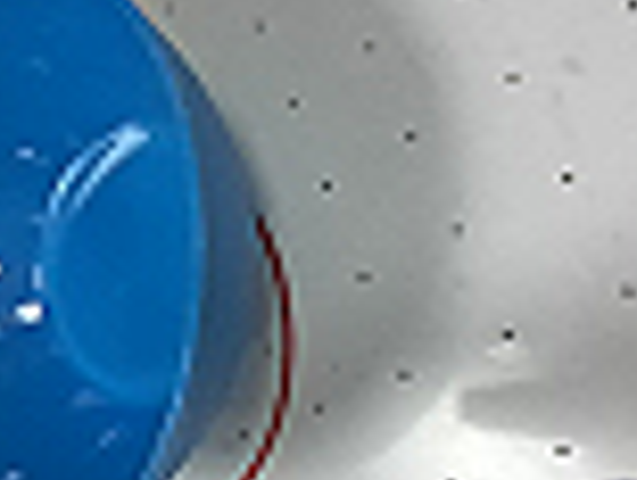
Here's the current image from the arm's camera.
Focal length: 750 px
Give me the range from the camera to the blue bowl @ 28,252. 0.249 m
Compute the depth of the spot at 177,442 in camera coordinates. 0.146 m
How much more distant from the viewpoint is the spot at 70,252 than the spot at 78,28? 0.047 m
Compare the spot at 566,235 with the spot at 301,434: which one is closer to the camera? the spot at 566,235
